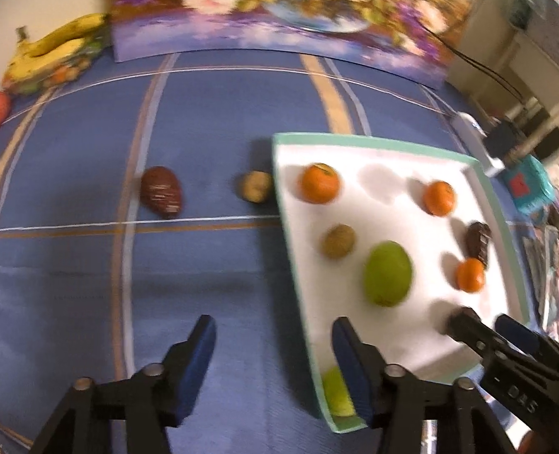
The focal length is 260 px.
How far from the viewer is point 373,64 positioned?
0.358 meters

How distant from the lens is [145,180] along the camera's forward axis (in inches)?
6.80

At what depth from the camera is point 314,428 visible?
0.459 ft

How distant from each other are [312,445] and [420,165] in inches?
12.04

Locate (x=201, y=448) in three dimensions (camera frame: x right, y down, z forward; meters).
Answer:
(-0.054, 0.152, 0.120)

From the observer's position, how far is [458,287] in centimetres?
20.9

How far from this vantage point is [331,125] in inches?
10.22

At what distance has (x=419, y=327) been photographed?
0.606 ft

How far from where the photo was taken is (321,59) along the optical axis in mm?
340

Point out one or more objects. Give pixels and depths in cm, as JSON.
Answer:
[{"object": "dark fruit", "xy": [161, 192], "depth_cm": 17.4}, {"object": "small brown fruit", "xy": [256, 186], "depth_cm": 19.5}, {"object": "green pear", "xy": [338, 393], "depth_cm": 13.0}]

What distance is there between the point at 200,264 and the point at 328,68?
1.091 ft

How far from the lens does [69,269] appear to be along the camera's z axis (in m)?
0.155

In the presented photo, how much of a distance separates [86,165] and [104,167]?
1.04 inches

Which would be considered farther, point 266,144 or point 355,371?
point 266,144

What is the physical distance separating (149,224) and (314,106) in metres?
0.216

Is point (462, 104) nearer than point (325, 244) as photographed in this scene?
No

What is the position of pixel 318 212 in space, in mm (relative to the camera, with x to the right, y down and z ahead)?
(32, -12, 212)

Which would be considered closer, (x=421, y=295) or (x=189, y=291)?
(x=189, y=291)
